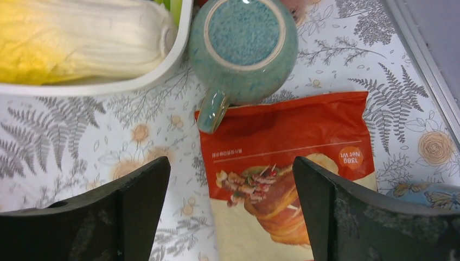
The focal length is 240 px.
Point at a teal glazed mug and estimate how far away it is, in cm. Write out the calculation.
Pixel: (243, 44)
Edge pixels: (193, 69), (296, 56)
Apparent size = sqrt((296 - 193)^2 + (69 - 56)^2) = 104 px
Real size: about 9.4 cm
Distance = focal length * real size / apparent size = 240 * 9.4 / 104 = 21.7 cm
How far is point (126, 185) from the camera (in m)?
0.096
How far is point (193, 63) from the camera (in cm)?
21.6
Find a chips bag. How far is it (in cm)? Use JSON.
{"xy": [312, 127], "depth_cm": 25.8}
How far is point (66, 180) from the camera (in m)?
0.276
